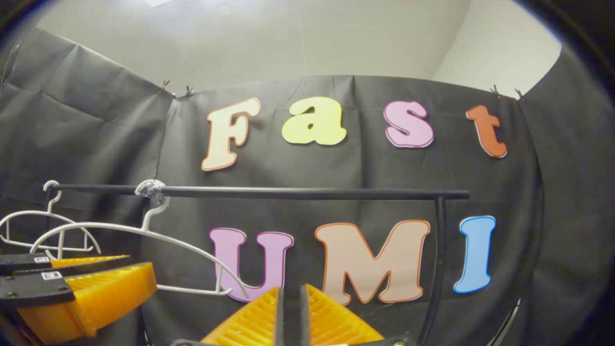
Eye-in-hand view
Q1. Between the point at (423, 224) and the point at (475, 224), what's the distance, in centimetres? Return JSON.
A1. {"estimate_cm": 19.8}

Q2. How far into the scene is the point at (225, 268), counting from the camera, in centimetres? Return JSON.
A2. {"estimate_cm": 33.9}

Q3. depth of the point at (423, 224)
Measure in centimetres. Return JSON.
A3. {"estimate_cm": 58.2}

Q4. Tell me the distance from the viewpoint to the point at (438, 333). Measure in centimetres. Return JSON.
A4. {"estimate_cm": 42.6}

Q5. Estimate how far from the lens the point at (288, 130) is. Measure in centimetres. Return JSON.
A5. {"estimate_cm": 85.9}

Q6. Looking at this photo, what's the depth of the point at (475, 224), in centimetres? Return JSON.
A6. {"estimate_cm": 53.8}

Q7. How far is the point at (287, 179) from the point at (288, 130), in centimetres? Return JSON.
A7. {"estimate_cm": 24.5}

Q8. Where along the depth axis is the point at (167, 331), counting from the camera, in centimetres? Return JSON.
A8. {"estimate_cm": 48.6}

